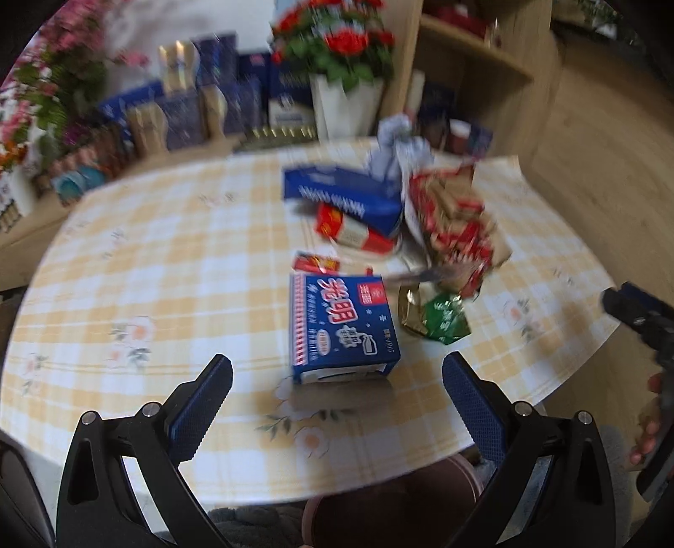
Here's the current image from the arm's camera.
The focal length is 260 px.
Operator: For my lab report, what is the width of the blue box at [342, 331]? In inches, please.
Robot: Approximately 3.1 in.
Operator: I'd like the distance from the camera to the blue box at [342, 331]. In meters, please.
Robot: Looks like 0.190 m.
